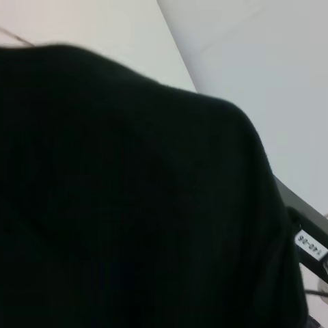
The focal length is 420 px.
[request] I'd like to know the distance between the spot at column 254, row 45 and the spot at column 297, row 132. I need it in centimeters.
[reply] 17.4
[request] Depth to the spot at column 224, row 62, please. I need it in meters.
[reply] 0.755
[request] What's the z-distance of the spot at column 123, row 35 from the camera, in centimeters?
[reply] 56.7
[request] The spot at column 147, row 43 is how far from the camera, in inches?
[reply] 25.3
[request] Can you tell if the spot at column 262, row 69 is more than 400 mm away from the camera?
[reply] Yes.
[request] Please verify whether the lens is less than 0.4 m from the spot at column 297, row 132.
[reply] No.
